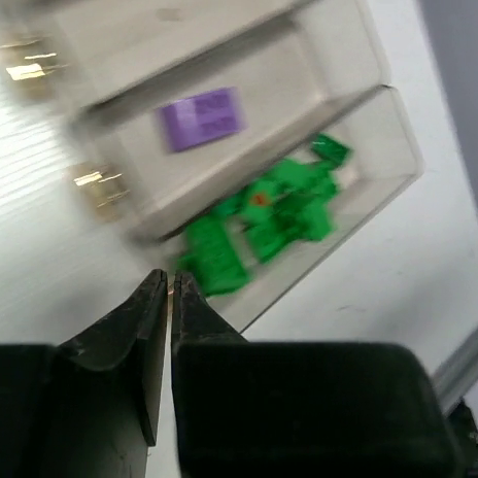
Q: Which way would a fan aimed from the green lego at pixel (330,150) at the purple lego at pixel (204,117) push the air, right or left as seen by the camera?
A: Left.
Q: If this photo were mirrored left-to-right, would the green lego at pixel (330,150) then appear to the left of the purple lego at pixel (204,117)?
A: Yes.
